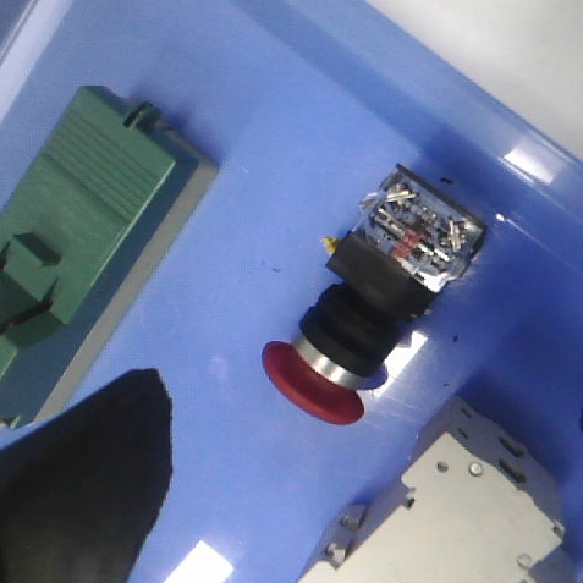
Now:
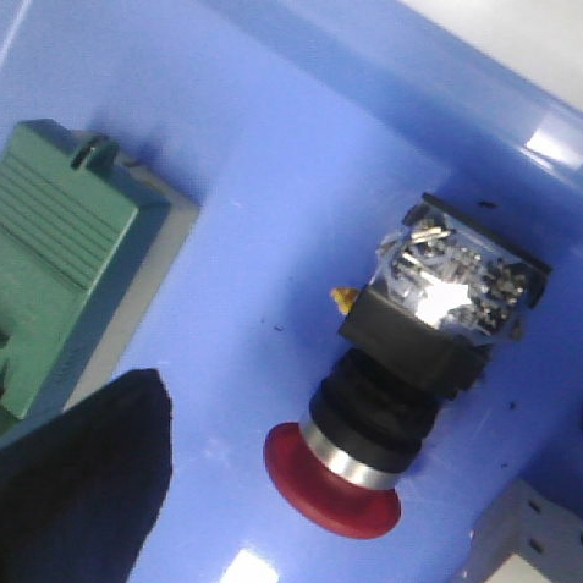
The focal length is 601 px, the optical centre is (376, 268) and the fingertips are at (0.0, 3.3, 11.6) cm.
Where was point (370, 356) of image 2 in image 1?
[348, 285]
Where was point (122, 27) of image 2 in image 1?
[163, 17]
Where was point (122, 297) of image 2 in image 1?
[154, 233]
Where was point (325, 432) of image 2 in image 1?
[312, 341]
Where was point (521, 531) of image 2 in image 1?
[453, 423]
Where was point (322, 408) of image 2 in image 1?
[309, 323]
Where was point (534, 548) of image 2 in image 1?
[462, 433]
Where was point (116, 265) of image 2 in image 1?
[153, 206]
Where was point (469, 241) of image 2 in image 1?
[429, 202]
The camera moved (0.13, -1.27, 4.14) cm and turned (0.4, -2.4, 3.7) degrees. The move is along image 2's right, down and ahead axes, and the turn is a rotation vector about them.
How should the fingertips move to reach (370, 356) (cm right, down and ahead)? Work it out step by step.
In image 1: (348, 285)
Lens distortion: small
Without the rotation = (348, 285) rotated by (-0.4, 2.4, -3.7) degrees = (374, 290)
Parallax in y = 290 - 356 = -66 px
Pixels from centre = 290 - 268 = 22 px
Depth = (focal length × move down - pixels from centre × move ahead) / parallax = (601 × (-1.27) - 22 × 4.14) / (-66) = (-763.27 - 91.08) / (-66) = -854.35 / (-66) = 12.9 cm
Right of the camera = (x - centre x) × depth / focal length = (370 - 376) × 12.9 / 601 = -0.1 cm
Down from the camera = (y - centre y) × depth / focal length = (356 - 268) × 12.9 / 601 = 1.9 cm
Offset = (right, down, depth) - fingertips = (-0.1, 1.9, 12.9) - (0.0, 3.3, 11.6) = (-0.1, -1.4, 1.3) cm
Is that point where the fingertips would close? no
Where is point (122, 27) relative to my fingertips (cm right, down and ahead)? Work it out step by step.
In image 1: (163, 17)
Lens distortion: small
Without the rotation = (163, 17) rotated by (-0.4, 2.4, -3.7) degrees = (176, 39)
Parallax in x = 176 - 122 = 54 px
Pixels from centre = 176 - 376 = -200 px
Depth = (focal length × move right - pixels from centre × move ahead) / parallax = (601 × 0.13 - (-200) × 4.14) / 54 = (78.13 - (-828)) / 54 = 906.13 / 54 = 16.8 cm
Right of the camera = (x - centre x) × depth / focal length = (122 - 376) × 16.8 / 601 = -7.1 cm
Down from the camera = (y - centre y) × depth / focal length = (27 - 268) × 16.8 / 601 = -6.7 cm
Offset = (right, down, depth) - fingertips = (-7.1, -6.7, 16.8) - (0.0, 3.3, 11.6) = (-7.1, -10.0, 5.2) cm
Is that point where the fingertips would close? no
